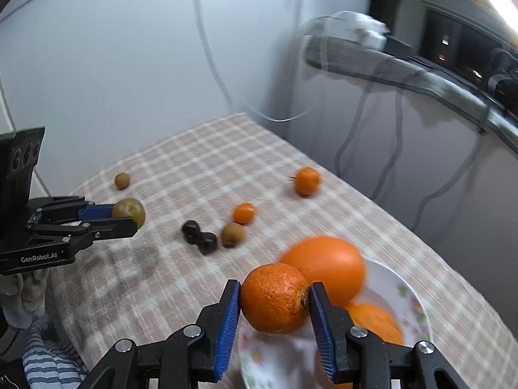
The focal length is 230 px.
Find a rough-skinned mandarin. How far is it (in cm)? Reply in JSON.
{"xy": [274, 298], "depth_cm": 10.6}
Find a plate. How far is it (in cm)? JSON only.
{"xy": [417, 304], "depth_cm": 18.7}
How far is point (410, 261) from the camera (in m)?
0.257
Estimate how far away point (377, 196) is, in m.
0.514
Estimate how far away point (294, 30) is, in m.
0.406
